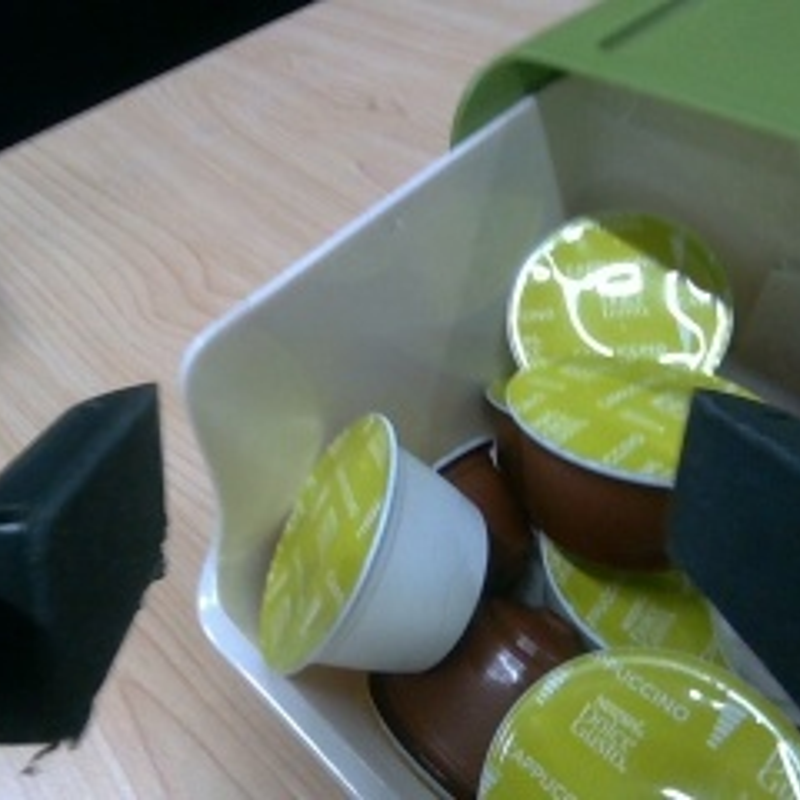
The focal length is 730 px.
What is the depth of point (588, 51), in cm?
14.7
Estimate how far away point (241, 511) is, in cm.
15.8
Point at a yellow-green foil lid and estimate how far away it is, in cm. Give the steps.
Location: (638, 725)
Edges: (501, 725), (791, 725)
Span in pixels = 791 - 501 = 290 px
Actual span ≈ 4.5 cm
Depth = focal length · actual span / span in pixels = 730 · 4.5 / 290 = 11.3 cm
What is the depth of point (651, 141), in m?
0.169
